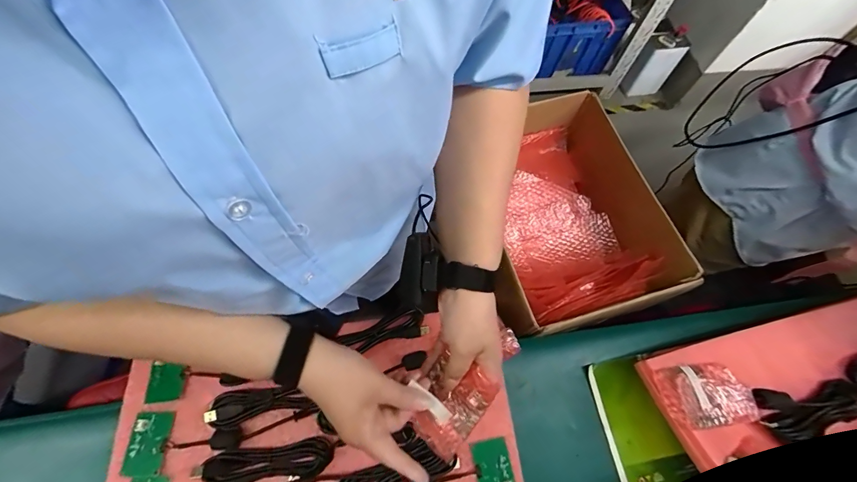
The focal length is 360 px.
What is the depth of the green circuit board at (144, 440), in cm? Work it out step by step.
Opposite edges: (156, 412), (138, 478)
True size ≈ 8.4 cm
Apparent size = √((156 - 138)² + (478 - 412)²) = 68 px
Depth = focal length · true size / apparent size = 360 · 8.4 / 68 = 44.5 cm
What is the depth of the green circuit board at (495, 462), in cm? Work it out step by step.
Opposite edges: (486, 439), (496, 481)
True size ≈ 5.5 cm
Apparent size = √((496 - 486)² + (481 - 439)²) = 43 px
Depth = focal length · true size / apparent size = 360 · 5.5 / 43 = 46.0 cm
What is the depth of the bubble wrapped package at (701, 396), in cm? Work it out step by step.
Opposite edges: (657, 392), (752, 392)
True size ≈ 11.8 cm
Apparent size = 752 - 657 = 95 px
Depth = focal length · true size / apparent size = 360 · 11.8 / 95 = 44.7 cm
